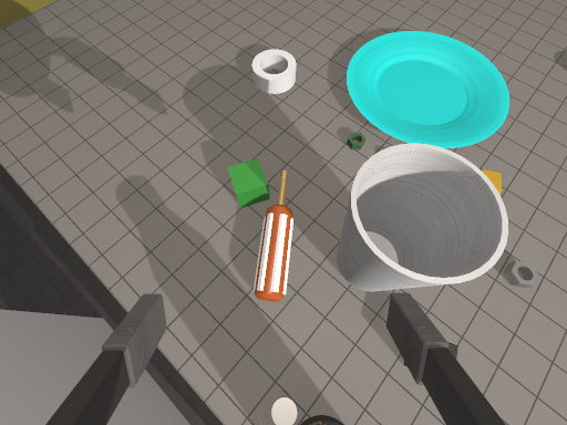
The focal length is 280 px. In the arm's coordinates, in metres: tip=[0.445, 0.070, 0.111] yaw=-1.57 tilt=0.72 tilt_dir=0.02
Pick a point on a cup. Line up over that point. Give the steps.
Cup: at (420, 220)
Going straight down, the gripper lands at: (280, 323)
Offset right in the image ≈ 0.104 m
Offset up in the image ≈ 0.068 m
Image right, in the arm's axes = (cos(yaw), sin(yaw)) = (cos(-1.57), sin(-1.57)) = (0.001, -1.000)
Image up, in the arm's axes = (-sin(yaw), cos(yaw)) = (1.000, 0.001)
Move = offset right × image right + offset up × image up = 0.104 × (0.001, -1.000) + 0.068 × (1.000, 0.001) = (0.068, -0.104) m
Target = tip + move = (0.445, 0.070) + (0.068, -0.104) = (0.513, -0.034) m
Distance to move = √(0.068² + (-0.104)²) = 0.124 m
Lined up to begin with (within 0.02 m)? 0.124 ≥ 0.02, so no
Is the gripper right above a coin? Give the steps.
Coin: at (284, 412)
Going straight down, the gripper lands at: (280, 323)
Offset right in the image ≈ 0.002 m
Offset up in the image ≈ -0.059 m
Image right, in the arm's axes = (cos(yaw), sin(yaw)) = (cos(-1.57), sin(-1.57)) = (0.001, -1.000)
Image up, in the arm's axes = (-sin(yaw), cos(yaw)) = (1.000, 0.001)
Move = offset right × image right + offset up × image up = 0.002 × (0.001, -1.000) + (-0.059) × (1.000, 0.001) = (-0.059, -0.002) m
Target = tip + move = (0.445, 0.070) + (-0.059, -0.002) = (0.386, 0.068) m
Distance to move = √((-0.059)² + (-0.002)²) = 0.059 m
Lined up (within 0.02 m)? 0.059 ≥ 0.02, so no
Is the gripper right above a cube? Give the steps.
Cube: at (249, 183)
Going straight down, the gripper lands at: (280, 323)
Offset right in the image ≈ -0.027 m
Offset up in the image ≈ 0.114 m
Image right, in the arm's axes = (cos(yaw), sin(yaw)) = (cos(-1.57), sin(-1.57)) = (0.001, -1.000)
Image up, in the arm's axes = (-sin(yaw), cos(yaw)) = (1.000, 0.001)
Move = offset right × image right + offset up × image up = -0.027 × (0.001, -1.000) + 0.114 × (1.000, 0.001) = (0.114, 0.027) m
Target = tip + move = (0.445, 0.070) + (0.114, 0.027) = (0.559, 0.097) m
Distance to move = √(0.114² + 0.027²) = 0.117 m
Lined up (within 0.02 m)? 0.117 ≥ 0.02, so no
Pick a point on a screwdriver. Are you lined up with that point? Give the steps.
Screwdriver: at (275, 248)
Going straight down, the gripper lands at: (280, 323)
Offset right in the image ≈ -0.004 m
Offset up in the image ≈ 0.056 m
Image right, in the arm's axes = (cos(yaw), sin(yaw)) = (cos(-1.57), sin(-1.57)) = (0.001, -1.000)
Image up, in the arm's axes = (-sin(yaw), cos(yaw)) = (1.000, 0.001)
Move = offset right × image right + offset up × image up = -0.004 × (0.001, -1.000) + 0.056 × (1.000, 0.001) = (0.056, 0.004) m
Target = tip + move = (0.445, 0.070) + (0.056, 0.004) = (0.501, 0.074) m
Distance to move = √(0.056² + 0.004²) = 0.056 m
Lined up (within 0.02 m)? 0.056 ≥ 0.02, so no
